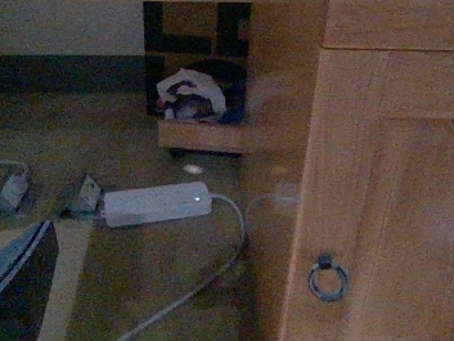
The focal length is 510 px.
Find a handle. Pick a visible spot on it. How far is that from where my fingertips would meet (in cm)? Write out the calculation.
Where the fingertips would meet: at (250, 237), depth: about 10.0 cm
Handle: at (326, 263), depth: about 53.4 cm
Ahead = object depth - fingertip depth = 53.4 - 10.0 = 43.4 cm
Right of the fingertips: about 11.3 cm
Down from the fingertips: about 12.5 cm
Straight-line distance = sqrt(ahead^2 + right^2 + down^2) = sqrt(43.4^2 + 11.3^2 + 12.5^2) = 46.6 cm
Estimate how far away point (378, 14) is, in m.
0.41
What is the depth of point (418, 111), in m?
0.46
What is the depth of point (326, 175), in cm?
48.9
